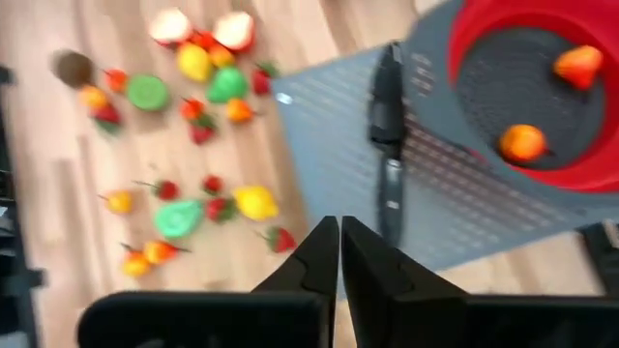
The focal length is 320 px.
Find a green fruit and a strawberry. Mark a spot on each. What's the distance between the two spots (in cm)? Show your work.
Green fruit: pixel (228, 87), depth ≈ 43.1 cm
Strawberry: pixel (211, 184), depth ≈ 42.0 cm
Gap in the image plane ≈ 13.4 cm
Depth gap = 43.1 - 42.0 = 1.1 cm
Distance = sqrt(gap in the image plane^2 + depth gap^2) = sqrt(13.4^2 + 1.1^2) = 13.4 cm
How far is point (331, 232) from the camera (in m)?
0.088
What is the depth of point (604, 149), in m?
0.255
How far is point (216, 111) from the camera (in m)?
0.449
